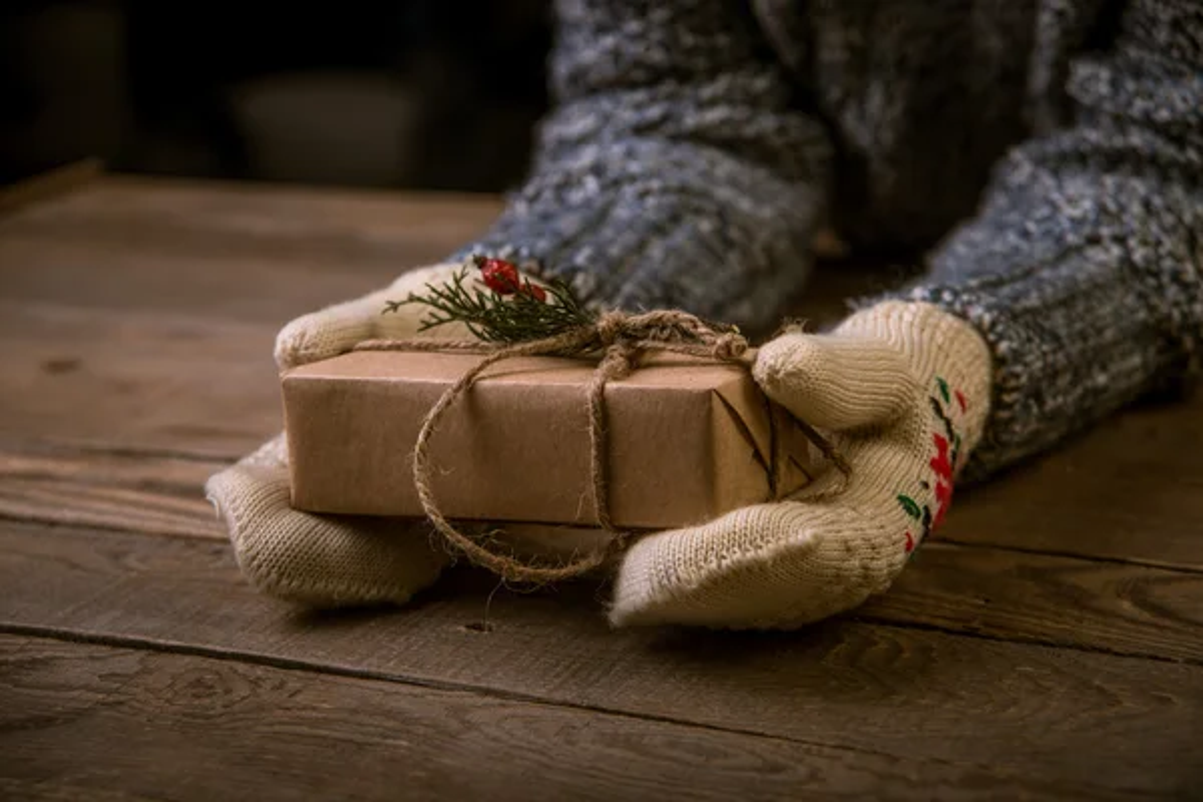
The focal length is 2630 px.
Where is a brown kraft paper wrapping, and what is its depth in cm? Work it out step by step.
Position in the image: (538, 440)
Edges: (285, 428), (815, 452)
Span in pixels = sqrt((815 - 285)^2 + (452 - 428)^2) = 531 px
Actual span ≈ 20.8 cm
Distance from the camera = focal length * actual span / span in pixels = 2630 * 20.8 / 531 = 103.0 cm
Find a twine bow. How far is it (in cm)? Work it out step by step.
Position in the image: (612, 363)
Edges: (420, 492), (740, 335)
Span in pixels = sqrt((740 - 420)^2 + (492 - 335)^2) = 356 px
Actual span ≈ 14.2 cm
Distance from the camera = focal length * actual span / span in pixels = 2630 * 14.2 / 356 = 104.9 cm
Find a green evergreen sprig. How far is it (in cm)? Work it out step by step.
Position in the image: (500, 303)
Edges: (389, 301), (594, 315)
Span in pixels = sqrt((594 - 389)^2 + (315 - 301)^2) = 205 px
Actual span ≈ 8.3 cm
Distance from the camera = focal length * actual span / span in pixels = 2630 * 8.3 / 205 = 106.5 cm
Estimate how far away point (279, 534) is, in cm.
106.0
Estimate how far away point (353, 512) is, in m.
1.06
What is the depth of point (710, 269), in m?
1.34
